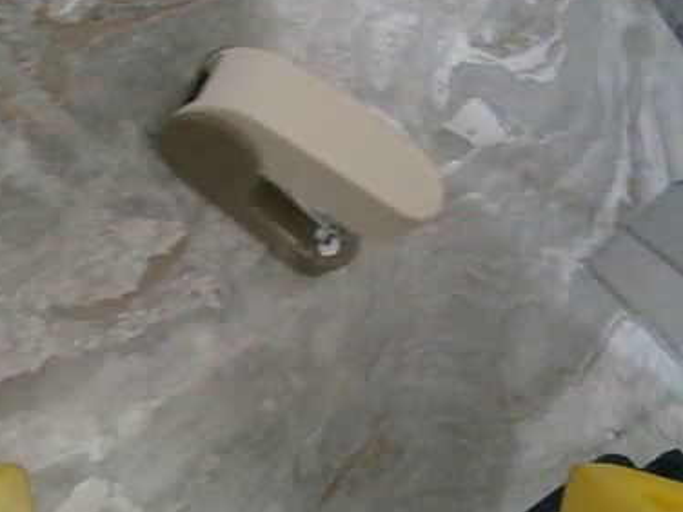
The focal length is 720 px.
**Please tell me whether point (320, 39) or point (544, 367) is farther from the camera.
(A) point (320, 39) (B) point (544, 367)**
(B)

**Can you tell if point (638, 137) is closer to the camera than point (35, 175)?
(A) Yes (B) No**
(B)

**Compare the depth of point (480, 378) and point (614, 171); which is closer to the camera?
(A) point (480, 378) (B) point (614, 171)**
(A)

**What distance is point (636, 164) from the camera at?
(A) 179 mm (B) 366 mm**
(B)

